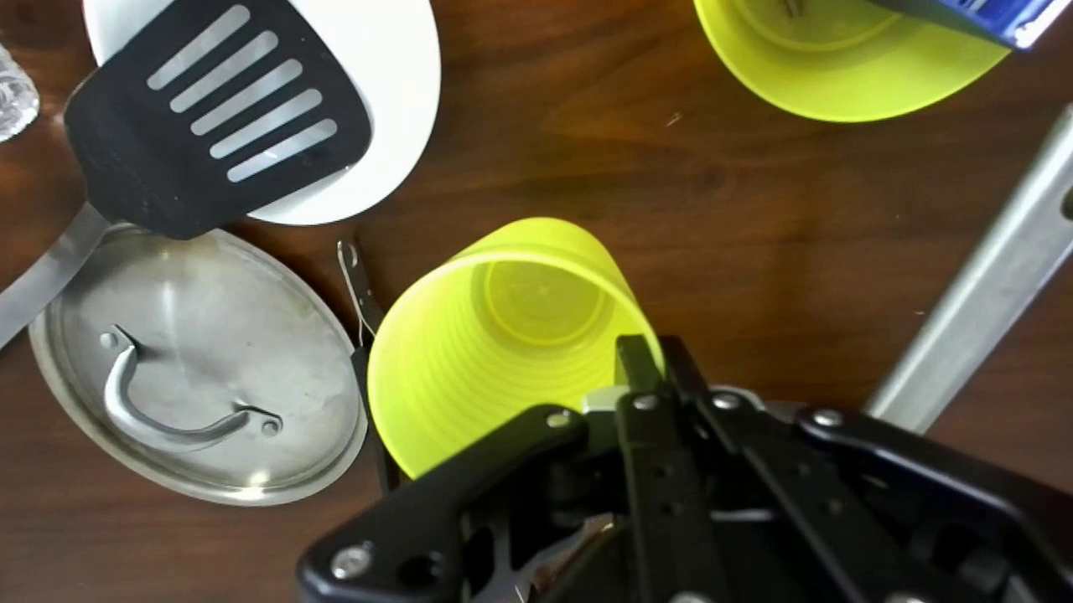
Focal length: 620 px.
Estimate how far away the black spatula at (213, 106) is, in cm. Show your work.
True span ≈ 10.5 cm
Opposite edges: (83, 168), (329, 51)
Span in pixels = √((329 - 83)² + (168 - 51)²) = 272 px
Distance from the camera = focal length · true span / span in pixels = 620 · 10.5 / 272 = 23.9 cm
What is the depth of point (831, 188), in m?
0.27
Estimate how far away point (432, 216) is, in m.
0.29
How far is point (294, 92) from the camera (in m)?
0.25
